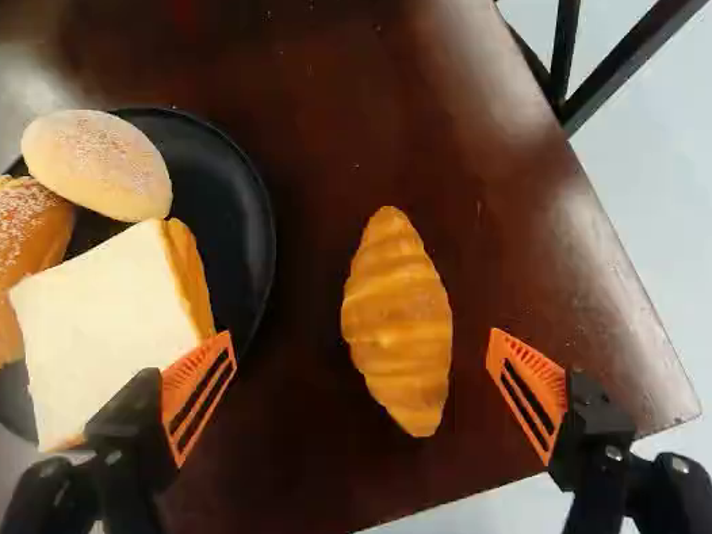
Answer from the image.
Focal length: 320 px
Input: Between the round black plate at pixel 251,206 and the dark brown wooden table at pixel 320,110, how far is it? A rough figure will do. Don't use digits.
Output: Ten centimetres
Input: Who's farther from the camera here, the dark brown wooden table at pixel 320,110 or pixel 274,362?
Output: The dark brown wooden table at pixel 320,110
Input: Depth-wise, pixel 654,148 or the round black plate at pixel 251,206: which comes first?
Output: The round black plate at pixel 251,206
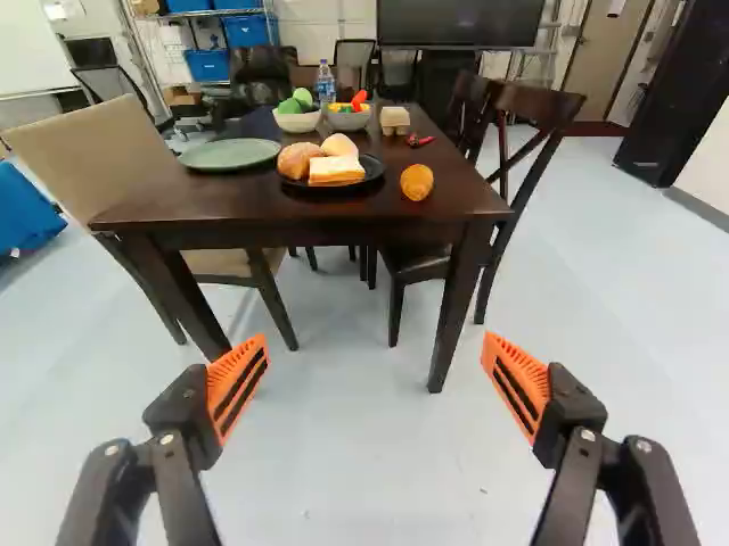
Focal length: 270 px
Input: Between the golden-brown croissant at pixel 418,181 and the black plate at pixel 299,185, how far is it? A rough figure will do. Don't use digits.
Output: Twenty-five centimetres
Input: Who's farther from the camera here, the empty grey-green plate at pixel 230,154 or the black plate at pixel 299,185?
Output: The empty grey-green plate
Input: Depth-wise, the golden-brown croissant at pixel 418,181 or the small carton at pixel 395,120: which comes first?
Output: The golden-brown croissant
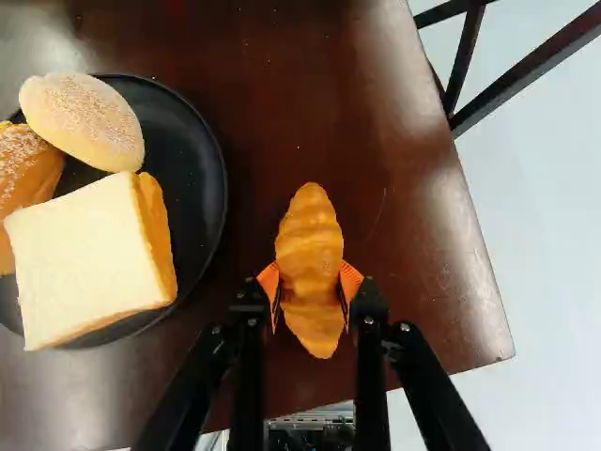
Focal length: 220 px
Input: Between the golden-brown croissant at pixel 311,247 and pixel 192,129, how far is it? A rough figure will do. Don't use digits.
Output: Seventeen centimetres
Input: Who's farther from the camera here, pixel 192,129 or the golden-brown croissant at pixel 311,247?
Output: Pixel 192,129
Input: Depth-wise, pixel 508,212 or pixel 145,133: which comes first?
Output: Pixel 145,133
